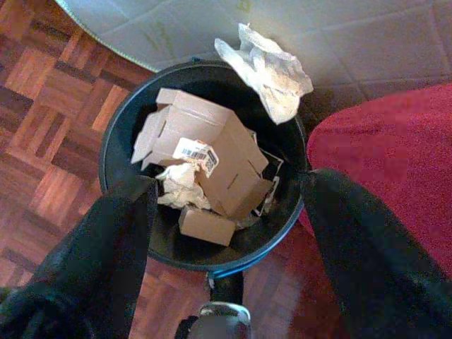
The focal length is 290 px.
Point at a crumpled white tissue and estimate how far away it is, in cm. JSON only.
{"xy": [267, 66], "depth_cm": 39.6}
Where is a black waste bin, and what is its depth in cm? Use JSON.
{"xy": [114, 138], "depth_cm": 42.0}
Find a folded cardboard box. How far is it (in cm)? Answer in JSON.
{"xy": [211, 152], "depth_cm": 54.6}
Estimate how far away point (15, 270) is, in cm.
69.2
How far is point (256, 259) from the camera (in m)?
0.38
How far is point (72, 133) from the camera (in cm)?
73.9
